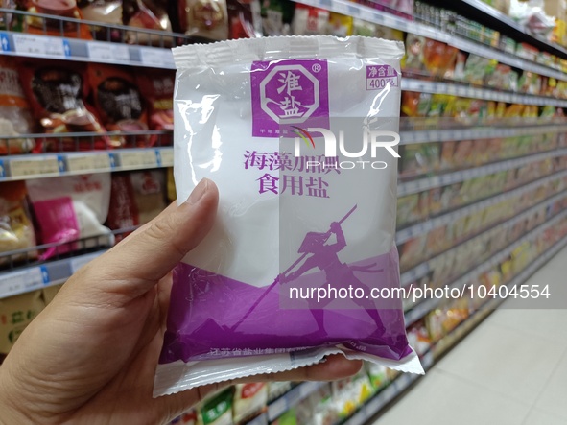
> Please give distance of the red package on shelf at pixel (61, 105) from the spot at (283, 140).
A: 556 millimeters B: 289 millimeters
A
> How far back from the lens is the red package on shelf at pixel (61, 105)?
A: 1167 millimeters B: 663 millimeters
A
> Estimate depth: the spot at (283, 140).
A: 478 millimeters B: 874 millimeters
B
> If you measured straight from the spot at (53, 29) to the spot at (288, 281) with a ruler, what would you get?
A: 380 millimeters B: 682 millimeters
B
